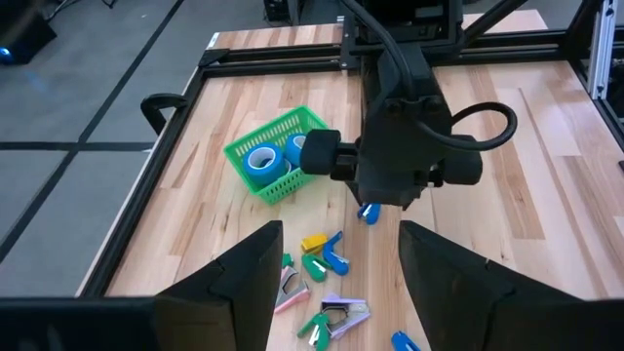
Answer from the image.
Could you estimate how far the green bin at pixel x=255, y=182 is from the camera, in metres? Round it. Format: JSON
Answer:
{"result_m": 0.47}
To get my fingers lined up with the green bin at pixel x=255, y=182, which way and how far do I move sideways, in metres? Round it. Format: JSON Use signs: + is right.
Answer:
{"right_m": -0.10}
